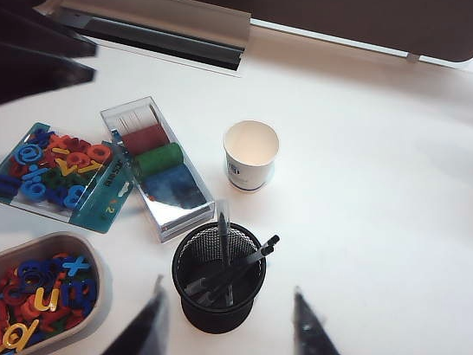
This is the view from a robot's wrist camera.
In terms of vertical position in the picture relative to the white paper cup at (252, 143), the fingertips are further down.
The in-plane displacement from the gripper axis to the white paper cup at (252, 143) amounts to 2 cm to the left and 18 cm down.
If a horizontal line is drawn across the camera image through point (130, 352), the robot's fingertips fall above it.
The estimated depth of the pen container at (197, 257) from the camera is 44 cm.
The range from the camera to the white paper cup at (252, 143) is 51 cm.
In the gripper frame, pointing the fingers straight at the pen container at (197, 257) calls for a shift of 7 cm to the left and 26 cm down.
